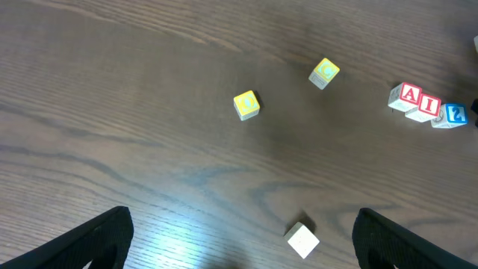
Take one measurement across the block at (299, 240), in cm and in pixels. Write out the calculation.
True size ≈ 3.1 cm
Edge pixels: (293, 247), (310, 231)
Size in the image = √((310 − 293)² + (247 − 231)²) = 23 px
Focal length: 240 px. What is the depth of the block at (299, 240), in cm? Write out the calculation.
Distance = focal length × true size ÷ size in the image = 240 × 3.1 ÷ 23 = 32.3 cm
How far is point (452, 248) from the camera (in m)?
0.340
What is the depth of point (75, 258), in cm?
6.5
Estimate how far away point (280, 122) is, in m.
0.374
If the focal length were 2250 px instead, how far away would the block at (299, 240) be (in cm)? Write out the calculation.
Distance = focal length × true size ÷ size in the image = 2250 × 3.1 ÷ 23 = 303.3 cm
